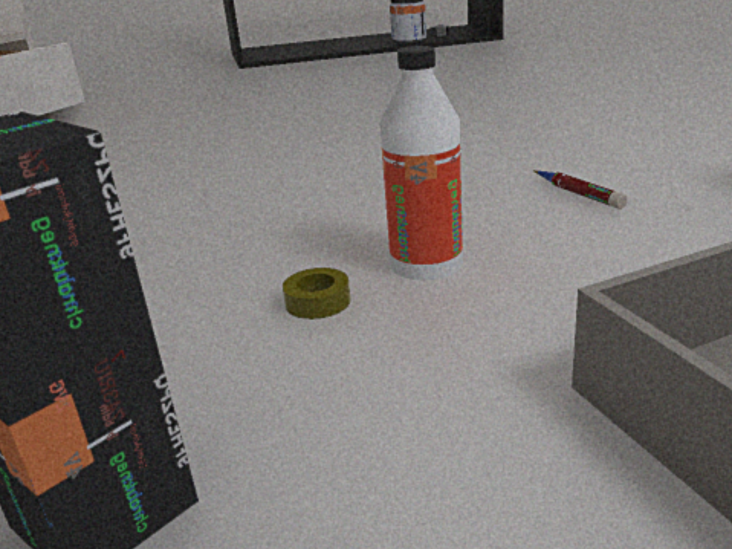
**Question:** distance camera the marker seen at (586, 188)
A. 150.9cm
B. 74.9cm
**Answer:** B. 74.9cm

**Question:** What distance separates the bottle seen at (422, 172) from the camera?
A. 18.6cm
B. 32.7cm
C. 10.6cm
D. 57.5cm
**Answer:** D. 57.5cm

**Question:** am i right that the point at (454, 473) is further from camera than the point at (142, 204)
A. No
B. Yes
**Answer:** A. No

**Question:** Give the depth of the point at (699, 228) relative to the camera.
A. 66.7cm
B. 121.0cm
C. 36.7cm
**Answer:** A. 66.7cm

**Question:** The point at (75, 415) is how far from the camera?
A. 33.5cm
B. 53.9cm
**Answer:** A. 33.5cm

